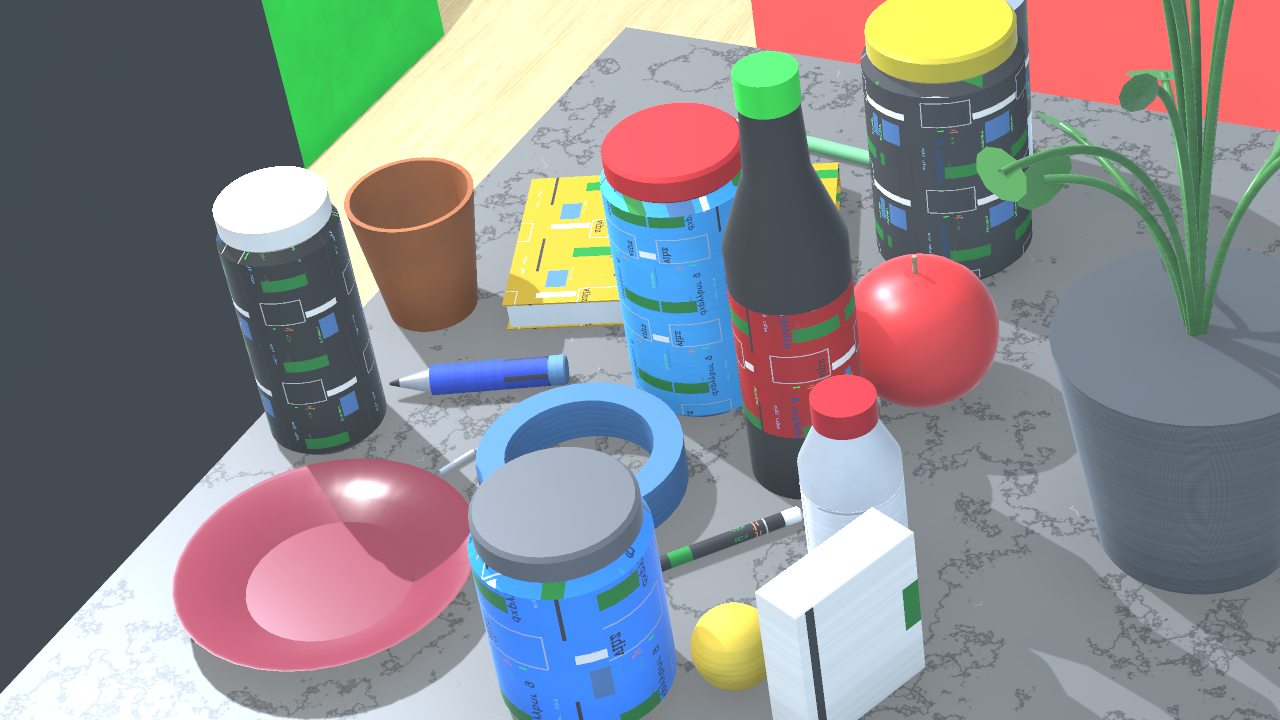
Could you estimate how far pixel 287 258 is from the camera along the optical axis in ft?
3.984

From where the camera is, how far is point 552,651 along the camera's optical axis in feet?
3.517

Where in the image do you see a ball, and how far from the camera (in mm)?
[729,647], 1097 mm

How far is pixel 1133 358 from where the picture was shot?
1.086 m

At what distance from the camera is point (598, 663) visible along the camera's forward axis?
1078mm

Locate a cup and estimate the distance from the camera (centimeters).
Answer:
[422,256], 133.0 centimeters

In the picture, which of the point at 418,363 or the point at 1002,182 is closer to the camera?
the point at 1002,182

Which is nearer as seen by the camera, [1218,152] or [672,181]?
[672,181]

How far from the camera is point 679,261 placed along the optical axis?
47.69 inches

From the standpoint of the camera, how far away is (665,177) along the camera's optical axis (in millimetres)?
1187

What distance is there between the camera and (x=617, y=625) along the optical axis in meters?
1.070

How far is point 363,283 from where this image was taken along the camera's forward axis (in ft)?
9.423

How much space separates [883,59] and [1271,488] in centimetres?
32.1

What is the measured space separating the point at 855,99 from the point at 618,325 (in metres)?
0.249

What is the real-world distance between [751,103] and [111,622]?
41.2 cm

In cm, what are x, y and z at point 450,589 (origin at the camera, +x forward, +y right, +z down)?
(117.7, -9.1, 11.0)

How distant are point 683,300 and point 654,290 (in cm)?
1.5

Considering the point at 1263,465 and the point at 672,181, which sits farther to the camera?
the point at 672,181

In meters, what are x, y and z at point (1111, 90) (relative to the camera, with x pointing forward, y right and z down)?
(1.687, 0.323, -0.185)
